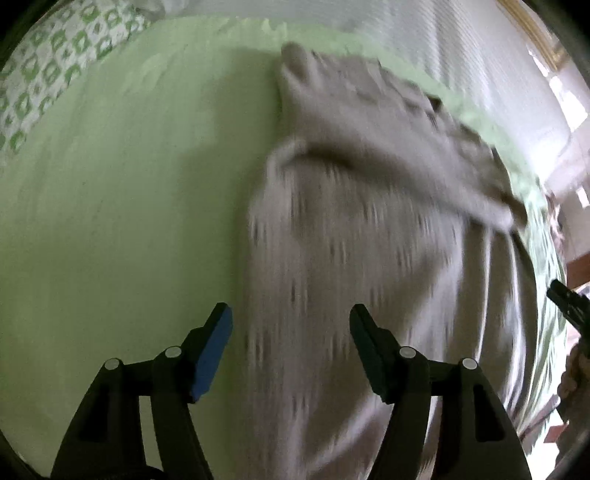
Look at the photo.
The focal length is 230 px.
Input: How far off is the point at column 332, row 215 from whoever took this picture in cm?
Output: 21.6cm.
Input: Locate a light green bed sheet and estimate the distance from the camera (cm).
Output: column 129, row 185, 18.8cm
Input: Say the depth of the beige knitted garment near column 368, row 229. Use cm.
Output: 22.4cm.
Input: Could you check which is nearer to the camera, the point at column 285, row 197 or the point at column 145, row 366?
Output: The point at column 145, row 366.
